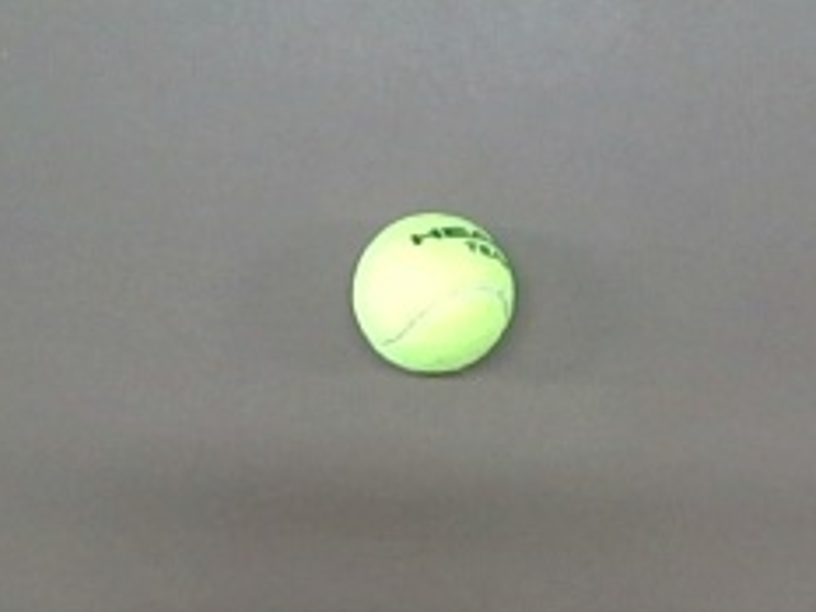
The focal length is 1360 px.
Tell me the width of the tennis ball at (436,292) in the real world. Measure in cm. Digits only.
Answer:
6.7
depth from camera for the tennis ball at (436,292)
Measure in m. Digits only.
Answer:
0.537
